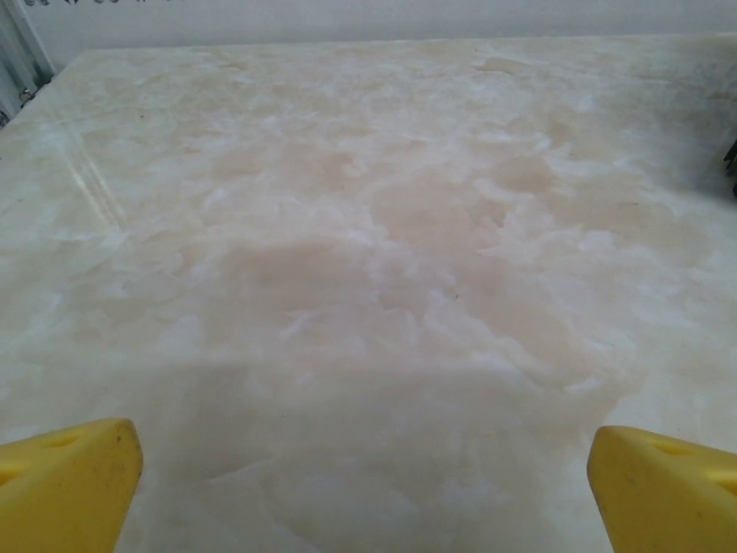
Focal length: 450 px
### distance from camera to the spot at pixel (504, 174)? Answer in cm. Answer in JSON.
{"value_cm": 26.3}

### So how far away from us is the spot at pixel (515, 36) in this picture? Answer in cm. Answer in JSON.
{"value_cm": 40.3}

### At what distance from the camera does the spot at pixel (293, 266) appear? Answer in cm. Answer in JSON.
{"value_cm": 22.0}

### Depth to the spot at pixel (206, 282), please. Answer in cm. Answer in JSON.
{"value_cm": 21.5}

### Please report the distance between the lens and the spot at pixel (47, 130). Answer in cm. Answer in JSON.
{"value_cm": 31.5}

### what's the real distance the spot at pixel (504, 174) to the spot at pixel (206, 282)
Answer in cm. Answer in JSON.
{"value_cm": 17.6}

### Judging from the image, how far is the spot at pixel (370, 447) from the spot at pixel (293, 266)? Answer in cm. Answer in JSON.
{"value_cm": 9.6}

